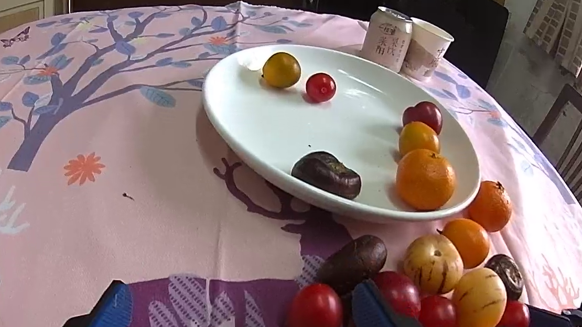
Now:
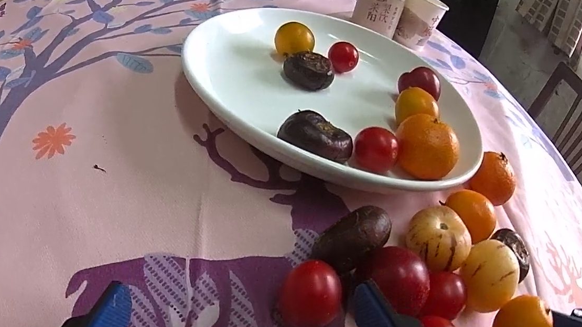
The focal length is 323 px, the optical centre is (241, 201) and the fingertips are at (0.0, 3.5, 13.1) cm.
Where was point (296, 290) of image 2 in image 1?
[301, 309]
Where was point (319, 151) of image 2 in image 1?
[327, 187]
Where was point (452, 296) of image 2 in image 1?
[444, 318]
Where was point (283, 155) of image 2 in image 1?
[294, 189]
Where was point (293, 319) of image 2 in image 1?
out of view
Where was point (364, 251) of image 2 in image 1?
[361, 275]
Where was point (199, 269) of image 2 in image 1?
[218, 288]
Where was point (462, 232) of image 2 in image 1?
[454, 259]
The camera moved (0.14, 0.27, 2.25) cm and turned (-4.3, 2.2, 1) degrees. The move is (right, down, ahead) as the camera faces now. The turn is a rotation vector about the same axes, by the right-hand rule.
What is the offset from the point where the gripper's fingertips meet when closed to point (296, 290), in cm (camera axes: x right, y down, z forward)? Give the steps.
Match in image 1: (301, 309)
Lens distortion: too large to triangulate
Depth by eye ≈ 12.7 cm
Right of the camera = (x - centre x) * depth / focal length = (296 - 241) * 12.7 / 323 = 2.2 cm
Down from the camera = (y - centre y) * depth / focal length = (290 - 201) * 12.7 / 323 = 3.5 cm
Offset = (right, down, depth) - fingertips = (2.2, 3.5, 12.7) - (0.0, 3.5, 13.1) = (2.2, 0.0, -0.4) cm
Between the fingers? maybe
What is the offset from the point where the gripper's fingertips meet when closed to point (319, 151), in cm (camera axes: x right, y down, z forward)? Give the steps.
Match in image 1: (327, 187)
Lens distortion: small
Without the rotation = (327, 187) rotated by (4.3, -2.2, -1) degrees = (314, 161)
Shift in y = 161 - 151 = 10 px
Pixels from centre = 161 - 201 = -40 px
Depth = (focal length * move down - pixels from centre * move ahead) / shift = (323 * 0.27 - (-40) * 2.25) / 10 = (87.21 - (-90)) / 10 = 177.21 / 10 = 17.7 cm
Right of the camera = (x - centre x) * depth / focal length = (319 - 241) * 17.7 / 323 = 4.3 cm
Down from the camera = (y - centre y) * depth / focal length = (151 - 201) * 17.7 / 323 = -2.7 cm
Offset = (right, down, depth) - fingertips = (4.3, -2.7, 17.7) - (0.0, 3.5, 13.1) = (4.3, -6.2, 4.6) cm
Between the fingers? no
